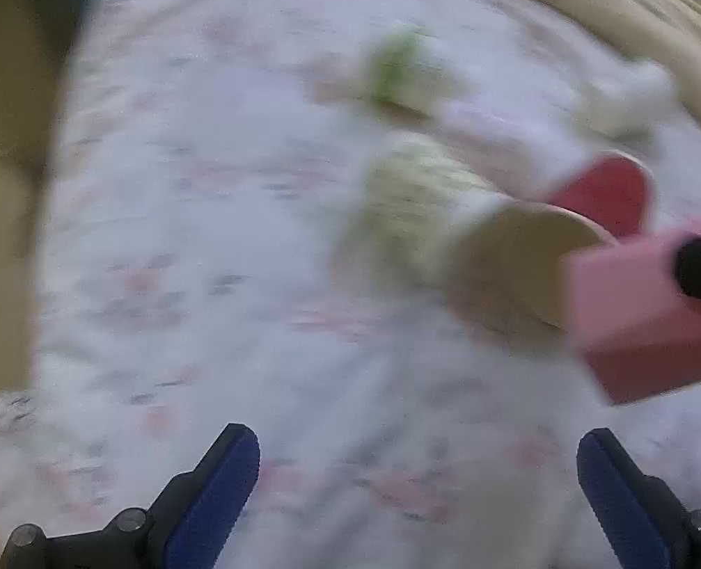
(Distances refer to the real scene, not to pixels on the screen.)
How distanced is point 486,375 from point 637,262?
132mm

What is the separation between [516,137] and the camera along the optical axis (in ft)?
0.790

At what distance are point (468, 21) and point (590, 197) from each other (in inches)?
12.16

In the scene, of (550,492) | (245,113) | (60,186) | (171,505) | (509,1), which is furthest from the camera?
(509,1)

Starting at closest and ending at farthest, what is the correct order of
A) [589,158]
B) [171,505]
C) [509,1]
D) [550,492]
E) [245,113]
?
[171,505] < [550,492] < [245,113] < [589,158] < [509,1]

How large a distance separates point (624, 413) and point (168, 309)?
28.6 centimetres

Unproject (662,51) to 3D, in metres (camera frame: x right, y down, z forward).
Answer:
(0.351, -0.290, 0.351)

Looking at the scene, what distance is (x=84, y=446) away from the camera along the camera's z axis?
0.179 m

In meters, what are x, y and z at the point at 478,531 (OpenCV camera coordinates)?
(0.063, 0.129, 0.190)

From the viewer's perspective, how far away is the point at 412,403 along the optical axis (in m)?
0.225

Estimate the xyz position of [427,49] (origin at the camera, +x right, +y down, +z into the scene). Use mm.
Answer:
(50, -173, 275)

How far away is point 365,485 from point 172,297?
15.0 cm

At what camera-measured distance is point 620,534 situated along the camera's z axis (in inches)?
2.68

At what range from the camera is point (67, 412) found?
0.617ft

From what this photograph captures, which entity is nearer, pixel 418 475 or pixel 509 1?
pixel 418 475

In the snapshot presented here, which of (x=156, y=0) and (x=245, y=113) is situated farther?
(x=156, y=0)

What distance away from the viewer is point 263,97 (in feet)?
1.022

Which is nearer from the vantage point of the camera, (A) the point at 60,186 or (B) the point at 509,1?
(A) the point at 60,186

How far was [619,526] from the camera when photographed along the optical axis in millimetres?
69

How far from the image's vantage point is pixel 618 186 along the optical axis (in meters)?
0.230

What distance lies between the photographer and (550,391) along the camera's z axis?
0.233 m

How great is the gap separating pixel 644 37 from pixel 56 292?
0.615 metres

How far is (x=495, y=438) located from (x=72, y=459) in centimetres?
23.2
